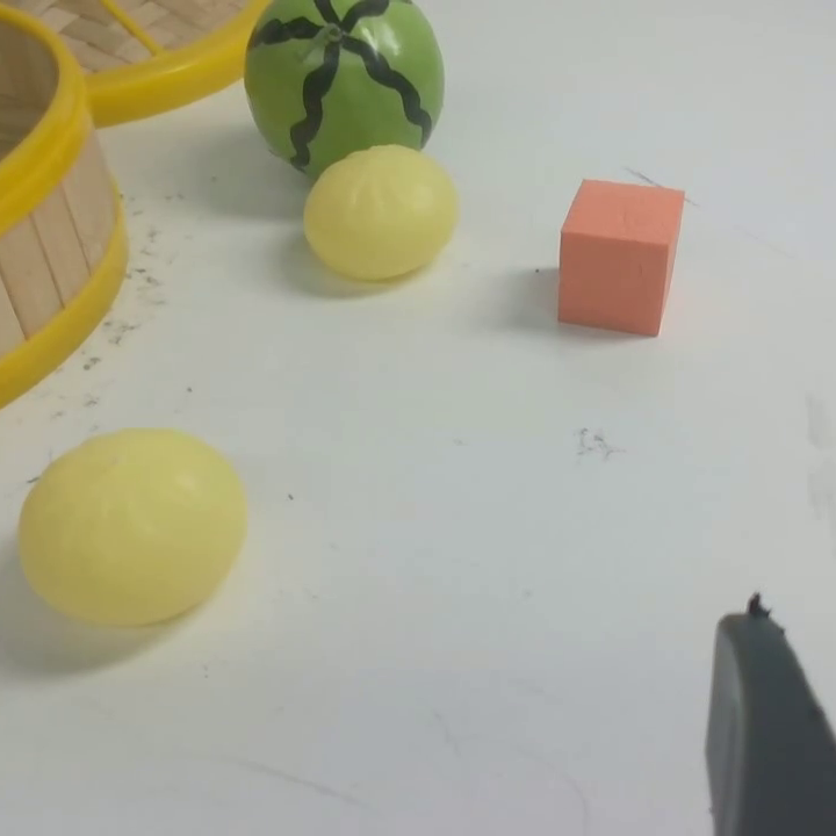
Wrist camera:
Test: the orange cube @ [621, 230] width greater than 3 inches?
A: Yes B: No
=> B
